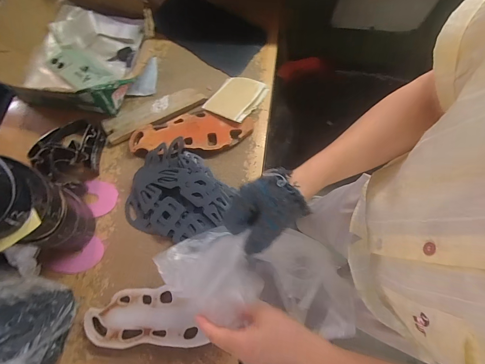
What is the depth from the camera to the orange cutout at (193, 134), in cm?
59.2
